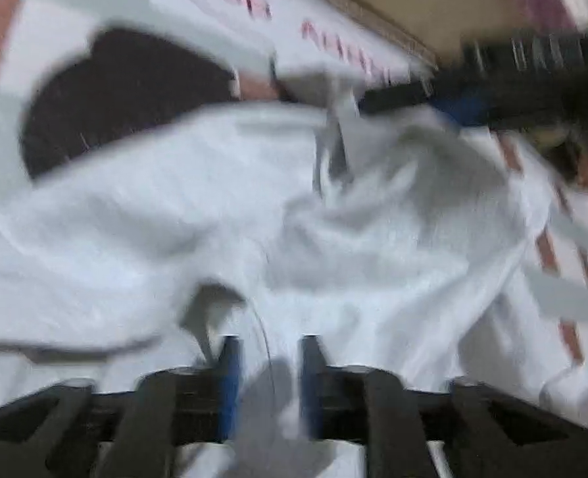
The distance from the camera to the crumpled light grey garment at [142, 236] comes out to 162 millimetres.
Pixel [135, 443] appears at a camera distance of 73 millimetres.
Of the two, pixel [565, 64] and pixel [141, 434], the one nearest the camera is pixel [141, 434].
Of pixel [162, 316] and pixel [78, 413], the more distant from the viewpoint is pixel [162, 316].
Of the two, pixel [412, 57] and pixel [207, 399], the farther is pixel [412, 57].
